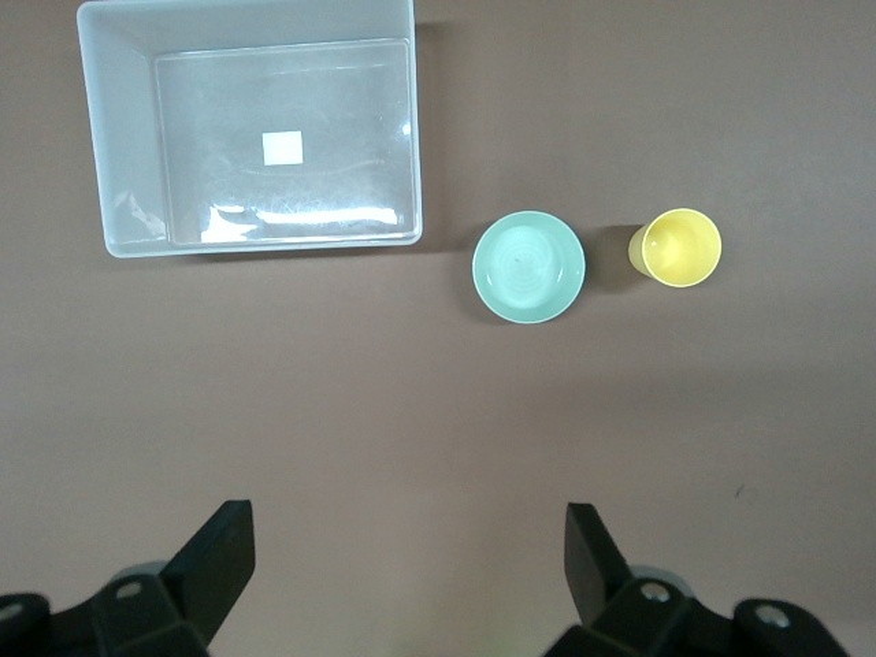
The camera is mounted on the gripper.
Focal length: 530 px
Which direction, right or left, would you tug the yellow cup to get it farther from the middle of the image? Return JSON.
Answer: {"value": "right"}
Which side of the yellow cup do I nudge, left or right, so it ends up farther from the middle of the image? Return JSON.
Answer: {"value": "left"}
